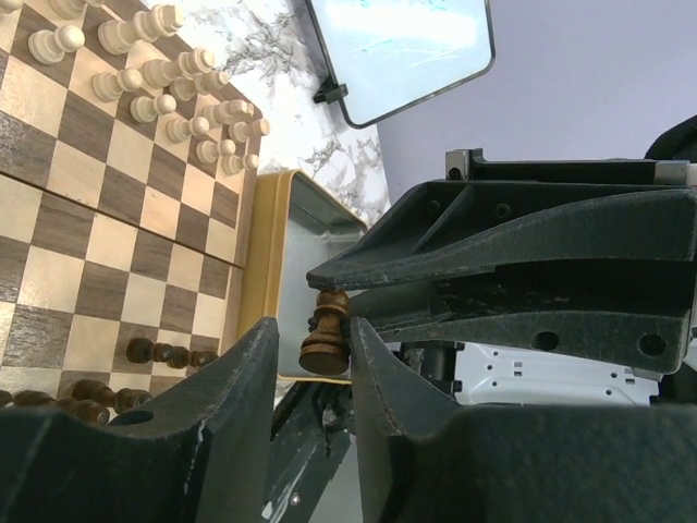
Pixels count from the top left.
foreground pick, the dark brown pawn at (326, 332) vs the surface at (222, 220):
The dark brown pawn at (326, 332).
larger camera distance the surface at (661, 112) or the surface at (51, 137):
The surface at (661, 112).
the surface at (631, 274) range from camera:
16.2 cm.
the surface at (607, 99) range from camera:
66.3 cm.
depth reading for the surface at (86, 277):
25.6 cm.
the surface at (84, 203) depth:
25.7 cm.
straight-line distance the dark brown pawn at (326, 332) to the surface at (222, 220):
24.1 cm.
